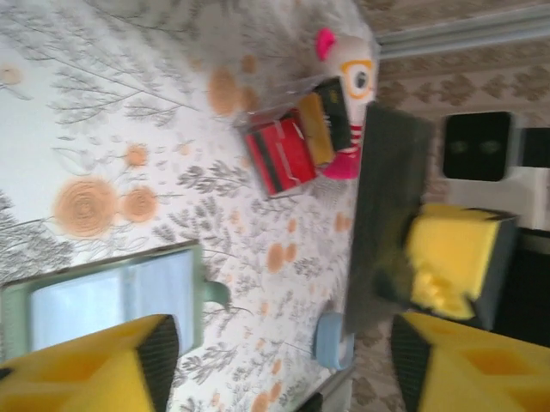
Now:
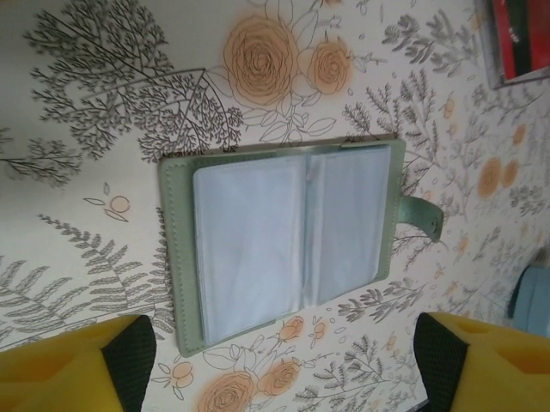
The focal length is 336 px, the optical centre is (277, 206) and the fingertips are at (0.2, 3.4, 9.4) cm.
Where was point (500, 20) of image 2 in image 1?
[259, 163]
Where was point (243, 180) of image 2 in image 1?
[73, 292]
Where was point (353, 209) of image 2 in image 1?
[166, 298]
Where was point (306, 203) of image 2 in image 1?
[127, 300]
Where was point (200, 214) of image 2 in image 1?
[36, 324]
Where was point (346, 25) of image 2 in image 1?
[150, 178]
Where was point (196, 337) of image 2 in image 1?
out of view
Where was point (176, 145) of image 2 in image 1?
[16, 275]
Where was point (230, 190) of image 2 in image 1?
[63, 301]
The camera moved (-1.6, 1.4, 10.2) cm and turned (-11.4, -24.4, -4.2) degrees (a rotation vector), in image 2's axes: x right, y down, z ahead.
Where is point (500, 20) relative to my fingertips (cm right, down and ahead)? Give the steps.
Match in image 1: (259, 163)
Lens distortion: small
Corrected for the turn = (259, 163) rotated by (11.4, 24.4, 4.2) degrees = (418, 90)
Disparity in x = 418 - 500 = -82 px
Pixels from centre = 418 - 277 = 141 px
Depth = (focal length * move right - pixels from centre * move ahead) / disparity = (336 * (-1.6) - 141 * 10.2) / (-82) = (-537.6 - 1438.2) / (-82) = -1975.8 / (-82) = 24.1 cm
Right of the camera ~ 16.2 cm
Down from the camera ~ -13.6 cm
From the fingertips = (right, down, depth) - fingertips = (16.2, -13.6, 24.1) - (0.2, 3.4, 9.4) = (16.0, -17.0, 14.7) cm
If I closed now, would that point be between the fingertips? no
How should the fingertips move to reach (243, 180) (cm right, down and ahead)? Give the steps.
Match in image 1: (73, 292)
Lens distortion: small
Corrected for the turn = (73, 292) rotated by (11.4, 24.4, 4.2) degrees = (237, 208)
Disparity in y = 208 - 180 = 28 px
Pixels from centre = 208 - 206 = 2 px
Depth = (focal length * move down - pixels from centre * move ahead) / disparity = (336 * 1.4 - 2 * 10.2) / 28 = (470.4 - 20.4) / 28 = 450 / 28 = 16.1 cm
Right of the camera = (x - centre x) * depth / focal length = (243 - 277) * 16.1 / 336 = -1.6 cm
Down from the camera = (y - centre y) * depth / focal length = (180 - 206) * 16.1 / 336 = -1.2 cm
From the fingertips = (right, down, depth) - fingertips = (-1.6, -1.2, 16.1) - (0.2, 3.4, 9.4) = (-1.8, -4.6, 6.7) cm
If I closed now, would that point be between the fingertips? no
